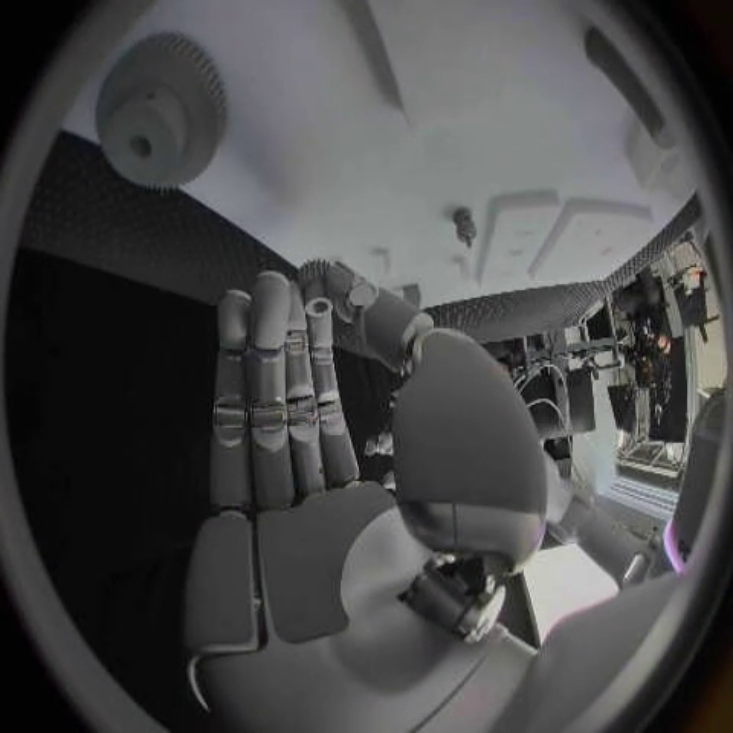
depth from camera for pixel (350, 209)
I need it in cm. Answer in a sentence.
The z-distance from the camera to pixel (350, 209) is 11.8 centimetres.

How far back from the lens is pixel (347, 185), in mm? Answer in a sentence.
Along the camera's viewing axis, pixel (347, 185) is 101 millimetres out.

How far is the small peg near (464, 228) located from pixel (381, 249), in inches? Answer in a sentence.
The distance from the small peg near (464, 228) to pixel (381, 249) is 2.7 inches.

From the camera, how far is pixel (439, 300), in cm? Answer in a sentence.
Measured from the camera, pixel (439, 300) is 26.6 centimetres away.

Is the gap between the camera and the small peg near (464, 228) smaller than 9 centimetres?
No

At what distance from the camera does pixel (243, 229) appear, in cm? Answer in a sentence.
From the viewpoint of this photo, pixel (243, 229) is 11.8 centimetres away.

